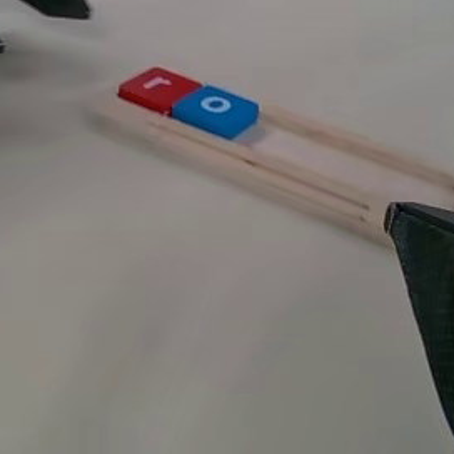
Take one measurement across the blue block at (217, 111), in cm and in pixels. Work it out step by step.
True size ≈ 3.5 cm
Endpoints: (183, 98), (252, 125)
Size in pixels = √((252 − 183)² + (125 − 98)²) = 74 px
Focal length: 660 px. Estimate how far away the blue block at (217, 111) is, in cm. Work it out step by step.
Depth = focal length × true size / size in pixels = 660 × 3.5 / 74 = 31.2 cm
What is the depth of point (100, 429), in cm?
18.6
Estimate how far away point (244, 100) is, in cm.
31.8
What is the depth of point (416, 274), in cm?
9.7
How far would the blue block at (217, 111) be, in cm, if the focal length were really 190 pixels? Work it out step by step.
Depth = focal length × true size / size in pixels = 190 × 3.5 / 74 = 9.0 cm
